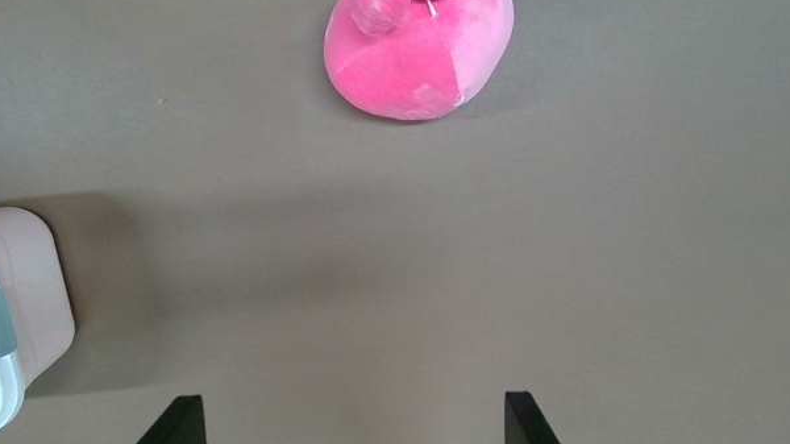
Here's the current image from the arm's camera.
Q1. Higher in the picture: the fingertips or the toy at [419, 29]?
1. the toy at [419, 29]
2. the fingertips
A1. 1. the toy at [419, 29]

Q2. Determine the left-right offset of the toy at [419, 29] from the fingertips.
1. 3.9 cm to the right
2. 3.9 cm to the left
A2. 1. 3.9 cm to the right

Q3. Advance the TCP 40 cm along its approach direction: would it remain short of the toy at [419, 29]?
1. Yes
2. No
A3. 2. No

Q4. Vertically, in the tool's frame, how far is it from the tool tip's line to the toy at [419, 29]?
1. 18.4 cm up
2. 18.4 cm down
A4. 1. 18.4 cm up

